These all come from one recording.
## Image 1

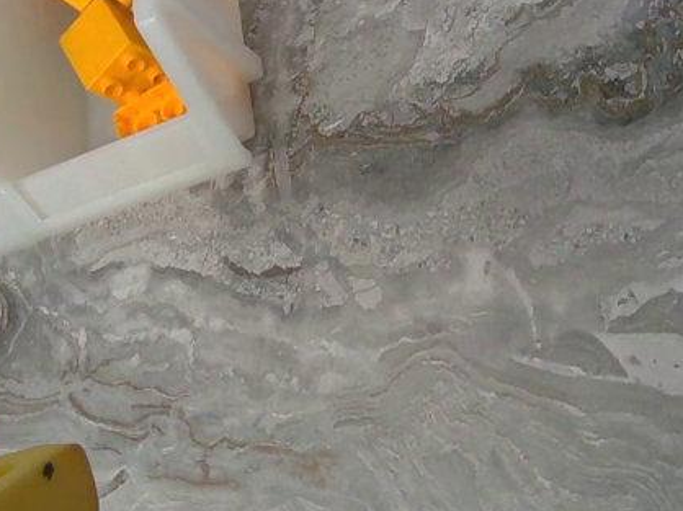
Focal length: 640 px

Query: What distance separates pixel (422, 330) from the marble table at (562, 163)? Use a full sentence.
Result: The marble table at (562, 163) lies at a distance from pixel (422, 330) of about 8.2 cm.
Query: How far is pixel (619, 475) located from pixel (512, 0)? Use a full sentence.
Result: Measured in 3D, the distance from pixel (619, 475) to pixel (512, 0) is 18.5 cm.
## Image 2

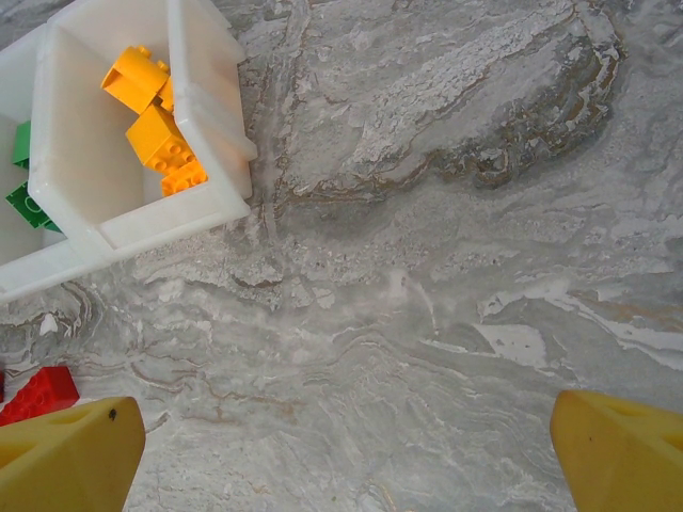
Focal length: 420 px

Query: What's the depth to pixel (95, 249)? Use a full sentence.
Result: Pixel (95, 249) sits 28.7 cm from the camera.
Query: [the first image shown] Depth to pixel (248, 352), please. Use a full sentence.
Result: Pixel (248, 352) is at a depth of 27.8 cm.
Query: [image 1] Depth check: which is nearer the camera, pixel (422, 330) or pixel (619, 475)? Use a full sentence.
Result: Depth-wise, of pixel (422, 330) and pixel (619, 475), the nearer is pixel (619, 475).
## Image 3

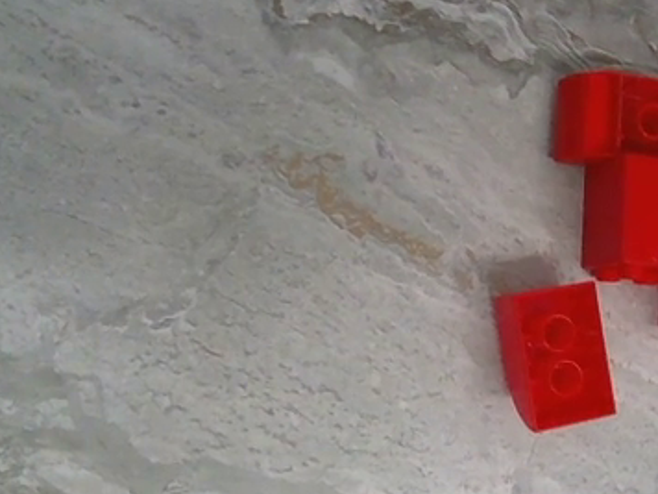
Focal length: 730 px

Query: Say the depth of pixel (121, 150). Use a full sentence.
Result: In this image, the depth of pixel (121, 150) is roughly 25.3 cm.
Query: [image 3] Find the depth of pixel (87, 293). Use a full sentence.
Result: The depth at pixel (87, 293) is 24.7 cm.
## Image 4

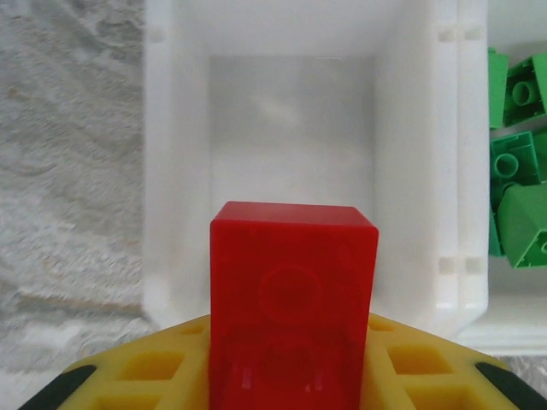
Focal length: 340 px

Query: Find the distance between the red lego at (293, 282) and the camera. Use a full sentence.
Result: Looking through the camera, the red lego at (293, 282) is about 6.4 cm away.
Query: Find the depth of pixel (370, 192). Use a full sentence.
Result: Seen from the camera, pixel (370, 192) lies at a depth of 20.2 cm.
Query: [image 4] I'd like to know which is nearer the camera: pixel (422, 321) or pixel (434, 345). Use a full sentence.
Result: Comparing how far pixel (422, 321) and pixel (434, 345) are from the camera, the nearer is pixel (434, 345).
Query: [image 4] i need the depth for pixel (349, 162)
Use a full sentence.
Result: The photo places pixel (349, 162) at a depth of 20.3 cm.
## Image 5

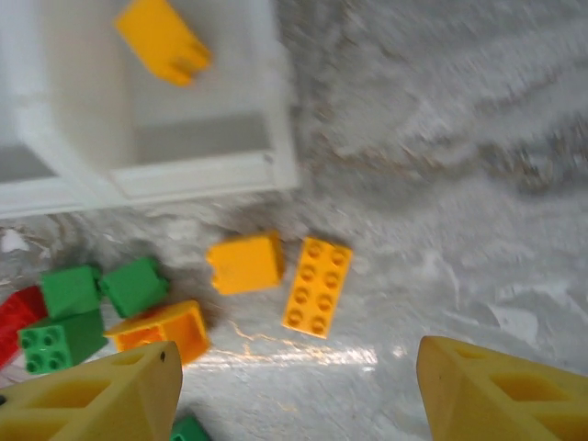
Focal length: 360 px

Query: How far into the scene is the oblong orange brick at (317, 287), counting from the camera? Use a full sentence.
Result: The oblong orange brick at (317, 287) appears at a camera distance of 23.8 cm.
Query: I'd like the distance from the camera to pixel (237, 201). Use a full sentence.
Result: The camera sees pixel (237, 201) at a depth of 24.6 cm.
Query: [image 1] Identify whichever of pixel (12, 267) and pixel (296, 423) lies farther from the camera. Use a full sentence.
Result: Of pixel (12, 267) and pixel (296, 423), the more remote from the camera is pixel (12, 267).
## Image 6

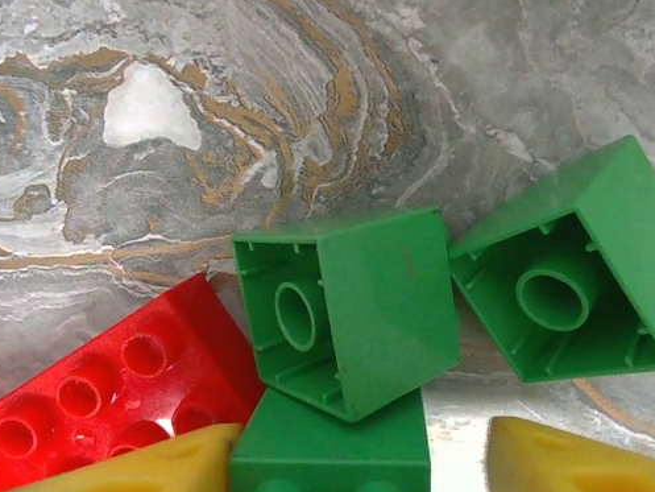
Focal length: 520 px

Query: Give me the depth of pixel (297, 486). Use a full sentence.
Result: From the viewpoint of this photo, pixel (297, 486) is 7.8 cm away.
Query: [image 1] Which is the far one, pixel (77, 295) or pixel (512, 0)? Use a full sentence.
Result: Of pixel (77, 295) and pixel (512, 0), the camera is farther from pixel (77, 295).
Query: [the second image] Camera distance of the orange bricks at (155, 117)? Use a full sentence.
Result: Looking through the camera, the orange bricks at (155, 117) are about 30.0 cm away.
